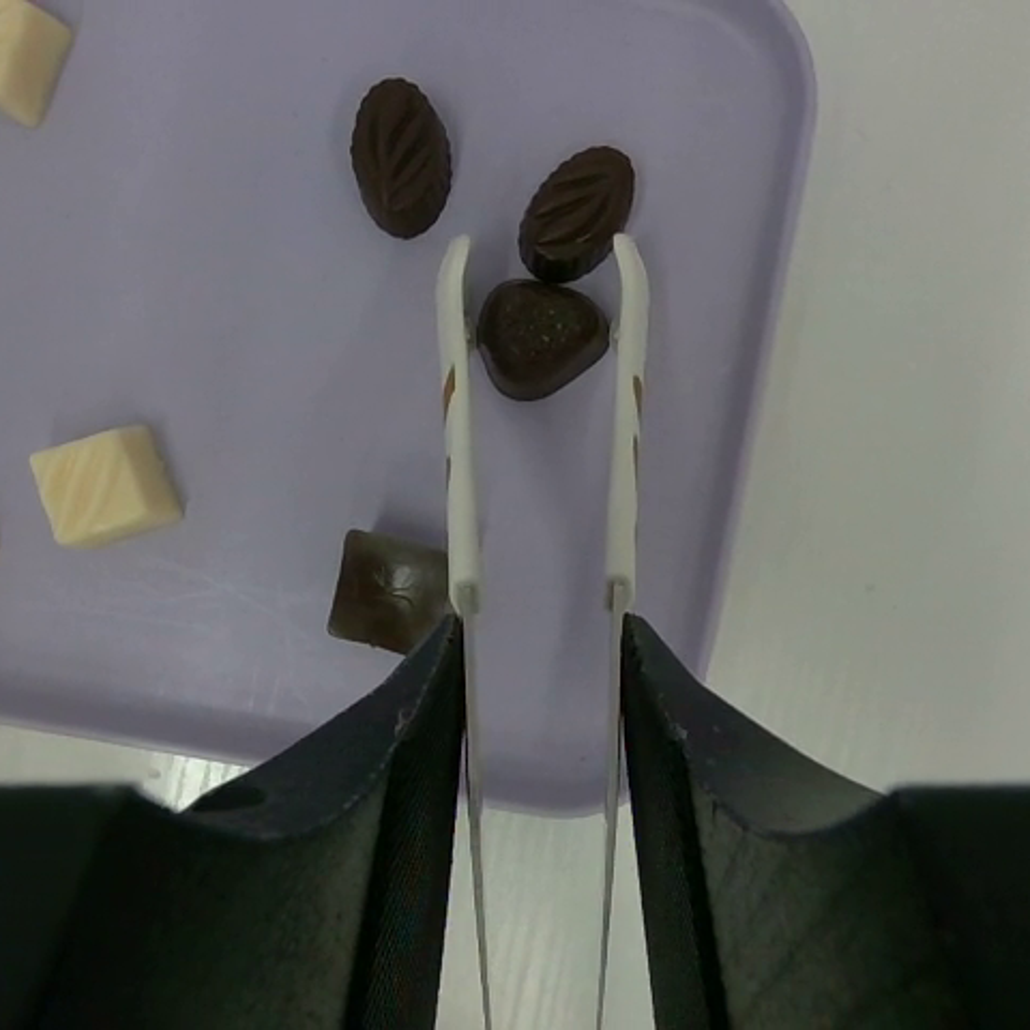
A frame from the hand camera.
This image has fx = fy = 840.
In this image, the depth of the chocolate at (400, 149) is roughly 20.3 centimeters.
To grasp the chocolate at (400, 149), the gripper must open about 2.4 centimeters.
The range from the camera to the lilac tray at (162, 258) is 21.5 centimeters.
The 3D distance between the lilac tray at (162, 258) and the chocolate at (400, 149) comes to 6.9 centimeters.
